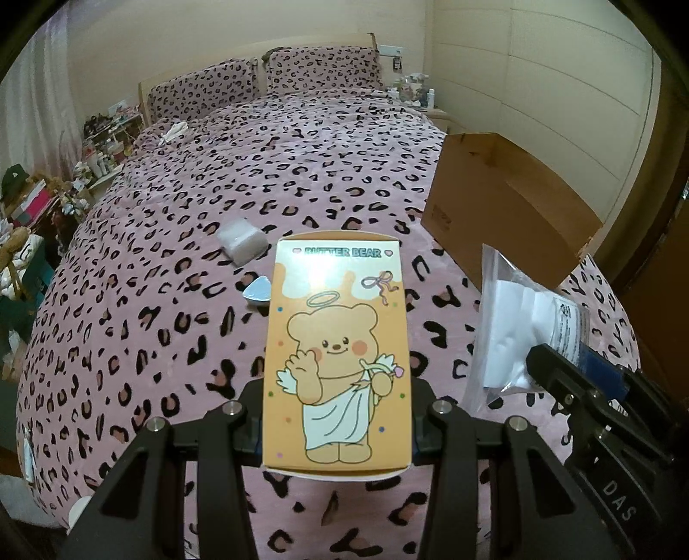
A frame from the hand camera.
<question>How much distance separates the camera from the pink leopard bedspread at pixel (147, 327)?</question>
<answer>333 mm.</answer>
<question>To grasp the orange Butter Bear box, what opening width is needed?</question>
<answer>Roughly 43 mm.</answer>
